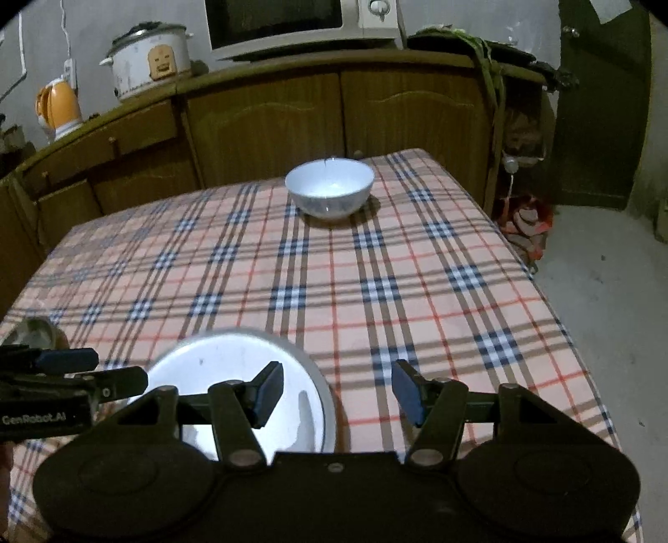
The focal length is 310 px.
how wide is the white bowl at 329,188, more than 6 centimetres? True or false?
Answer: True
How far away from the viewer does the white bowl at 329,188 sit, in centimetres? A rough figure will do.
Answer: 48 centimetres
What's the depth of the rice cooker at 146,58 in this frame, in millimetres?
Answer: 584 millimetres
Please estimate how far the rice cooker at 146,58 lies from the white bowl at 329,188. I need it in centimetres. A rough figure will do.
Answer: 75 centimetres
